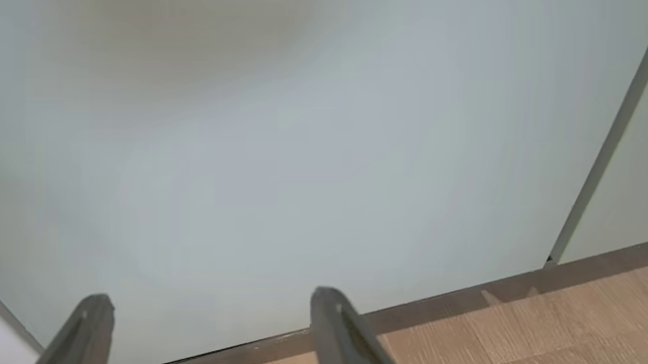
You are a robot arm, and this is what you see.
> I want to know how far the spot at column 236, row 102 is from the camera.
24.6 cm.
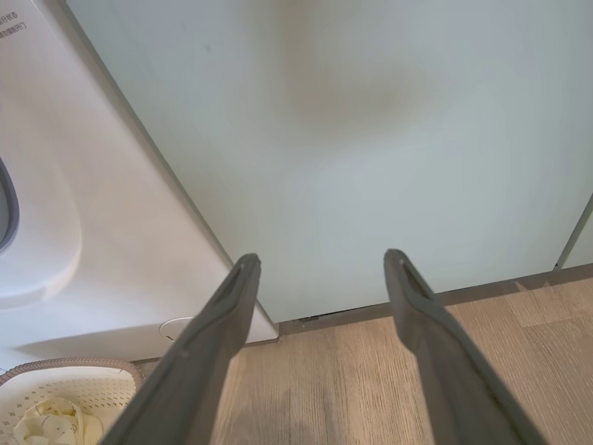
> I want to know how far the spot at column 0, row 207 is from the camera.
32.2 cm.
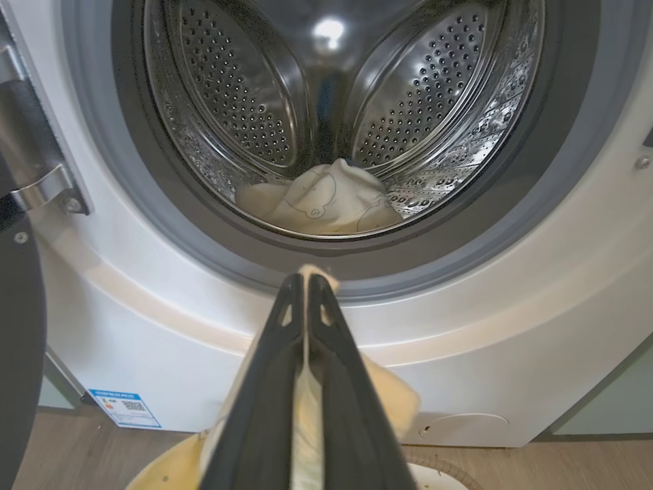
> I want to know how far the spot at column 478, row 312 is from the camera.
31.6 cm.
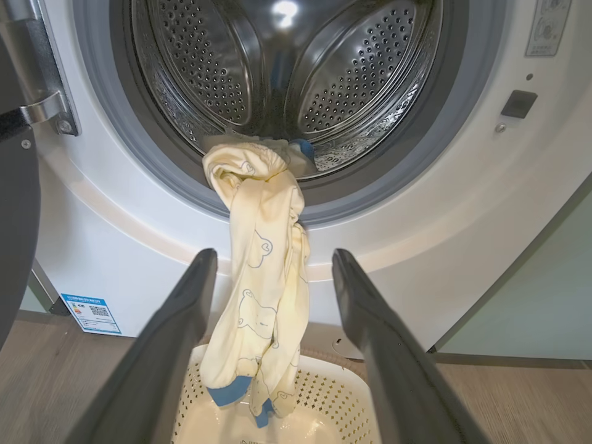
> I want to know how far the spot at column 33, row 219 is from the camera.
25.0 cm.
